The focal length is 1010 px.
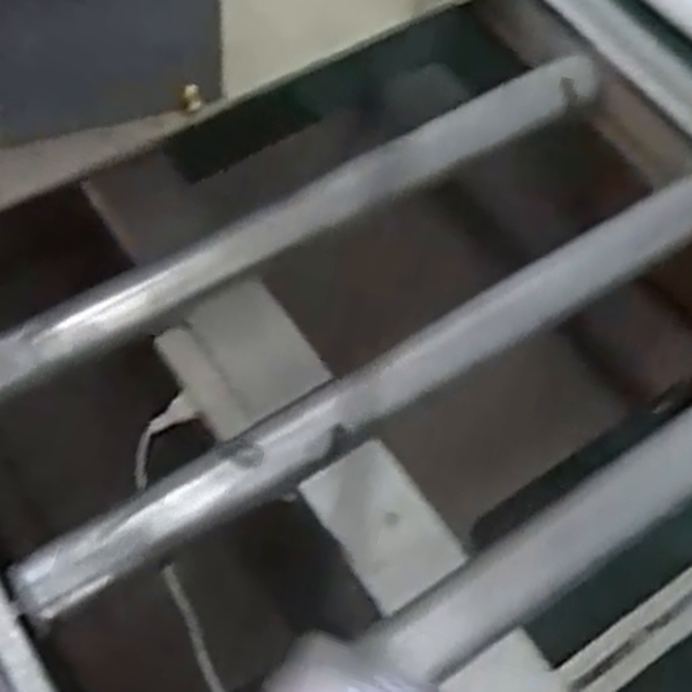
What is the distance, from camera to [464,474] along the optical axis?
4.679 ft

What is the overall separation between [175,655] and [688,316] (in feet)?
2.794

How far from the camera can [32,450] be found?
0.926 m

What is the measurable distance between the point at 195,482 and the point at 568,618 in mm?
449

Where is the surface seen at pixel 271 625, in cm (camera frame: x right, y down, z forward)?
(-8.1, 29.9, 109.4)

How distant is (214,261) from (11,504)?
33.5 cm

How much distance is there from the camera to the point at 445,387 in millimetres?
1459

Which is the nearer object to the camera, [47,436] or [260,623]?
[47,436]

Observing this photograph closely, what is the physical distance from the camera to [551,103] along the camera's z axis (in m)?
0.826

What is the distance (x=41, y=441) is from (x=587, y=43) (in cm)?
60.5

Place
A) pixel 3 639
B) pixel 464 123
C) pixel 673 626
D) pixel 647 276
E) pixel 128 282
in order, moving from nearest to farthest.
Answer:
pixel 3 639
pixel 128 282
pixel 464 123
pixel 673 626
pixel 647 276

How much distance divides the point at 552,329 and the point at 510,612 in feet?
2.821

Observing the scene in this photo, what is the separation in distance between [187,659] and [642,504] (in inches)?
17.63

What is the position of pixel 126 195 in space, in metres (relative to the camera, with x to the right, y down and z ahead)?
(-0.228, -0.156, 1.032)

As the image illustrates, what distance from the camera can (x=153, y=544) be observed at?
0.621 metres

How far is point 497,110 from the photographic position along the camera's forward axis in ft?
2.637

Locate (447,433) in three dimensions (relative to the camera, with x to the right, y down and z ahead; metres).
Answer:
(0.144, 0.124, 1.452)

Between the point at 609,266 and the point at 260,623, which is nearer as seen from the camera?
the point at 609,266

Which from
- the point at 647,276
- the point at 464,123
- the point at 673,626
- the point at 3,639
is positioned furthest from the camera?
the point at 647,276

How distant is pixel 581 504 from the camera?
2.174 feet

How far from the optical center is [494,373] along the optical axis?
1465 mm

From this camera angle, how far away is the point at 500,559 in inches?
25.14

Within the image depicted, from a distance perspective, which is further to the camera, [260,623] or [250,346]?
[260,623]
